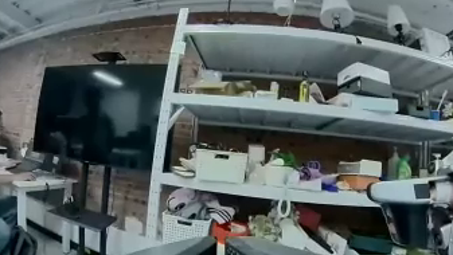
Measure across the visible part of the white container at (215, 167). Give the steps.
True span ≈ 22.5 cm
Edges: (197, 164), (245, 168)
Apparent span = sqrt((245 - 197)^2 + (168 - 164)^2) = 48 px
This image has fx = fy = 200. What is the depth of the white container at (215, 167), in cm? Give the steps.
Distance = focal length * true span / apparent span = 200 * 22.5 / 48 = 93.8 cm
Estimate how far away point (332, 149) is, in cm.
148.5
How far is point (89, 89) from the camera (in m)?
1.273
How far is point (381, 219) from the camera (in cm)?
132.6
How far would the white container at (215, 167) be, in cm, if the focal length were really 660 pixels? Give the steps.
Distance = focal length * true span / apparent span = 660 * 22.5 / 48 = 309.4 cm
